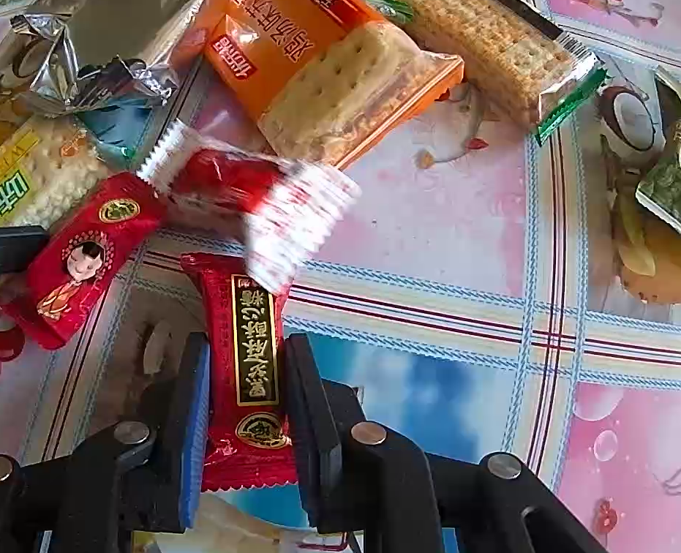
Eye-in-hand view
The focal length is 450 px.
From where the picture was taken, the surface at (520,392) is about 12.7cm away.
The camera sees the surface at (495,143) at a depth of 15.4cm.
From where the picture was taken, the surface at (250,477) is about 10.5cm away.
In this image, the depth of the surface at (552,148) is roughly 15.3cm.
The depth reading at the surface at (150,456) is 7.6cm.
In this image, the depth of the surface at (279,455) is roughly 10.9cm.
